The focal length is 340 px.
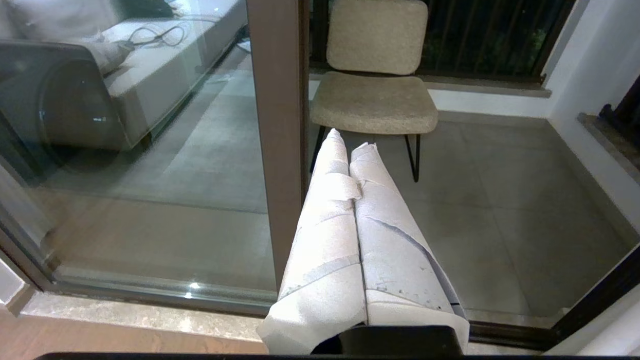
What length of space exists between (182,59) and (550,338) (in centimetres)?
135.5

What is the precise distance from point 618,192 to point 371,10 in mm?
1580

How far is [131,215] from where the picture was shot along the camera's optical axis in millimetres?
852

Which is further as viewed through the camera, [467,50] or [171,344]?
[467,50]

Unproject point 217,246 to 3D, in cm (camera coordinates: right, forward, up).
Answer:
(-27.8, 89.8, -17.9)

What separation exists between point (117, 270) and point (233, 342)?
44.4cm

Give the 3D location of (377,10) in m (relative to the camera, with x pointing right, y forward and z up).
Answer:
(0.311, 1.812, 0.925)

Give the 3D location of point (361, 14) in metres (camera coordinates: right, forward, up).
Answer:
(0.227, 1.831, 0.909)

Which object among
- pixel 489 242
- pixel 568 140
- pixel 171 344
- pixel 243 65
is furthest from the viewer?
pixel 568 140

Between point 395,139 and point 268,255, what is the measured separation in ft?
4.615

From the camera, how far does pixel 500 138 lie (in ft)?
6.942

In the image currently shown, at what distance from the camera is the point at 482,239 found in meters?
1.535

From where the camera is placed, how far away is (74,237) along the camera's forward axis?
3.142 ft

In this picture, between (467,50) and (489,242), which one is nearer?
(489,242)

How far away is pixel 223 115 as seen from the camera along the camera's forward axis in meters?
0.590

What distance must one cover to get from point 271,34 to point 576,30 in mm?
2367

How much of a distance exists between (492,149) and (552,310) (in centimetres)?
103.3

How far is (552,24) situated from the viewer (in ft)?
6.816

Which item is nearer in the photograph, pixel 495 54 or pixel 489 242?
pixel 489 242

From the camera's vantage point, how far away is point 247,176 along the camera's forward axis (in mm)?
692

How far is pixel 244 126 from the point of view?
23.59 inches

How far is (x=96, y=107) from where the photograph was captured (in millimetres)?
624

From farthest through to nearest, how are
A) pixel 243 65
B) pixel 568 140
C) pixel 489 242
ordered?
pixel 568 140 > pixel 489 242 > pixel 243 65
